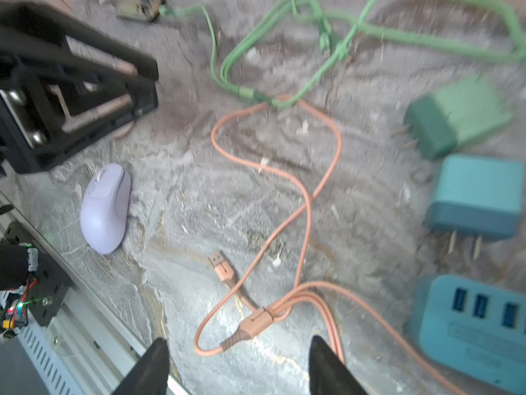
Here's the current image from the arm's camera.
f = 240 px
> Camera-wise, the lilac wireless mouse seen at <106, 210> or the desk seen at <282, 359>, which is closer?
The desk
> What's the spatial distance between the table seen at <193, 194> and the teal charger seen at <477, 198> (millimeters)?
247 millimeters
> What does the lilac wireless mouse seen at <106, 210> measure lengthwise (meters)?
0.112 meters
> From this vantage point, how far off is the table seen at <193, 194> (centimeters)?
28.5 centimeters
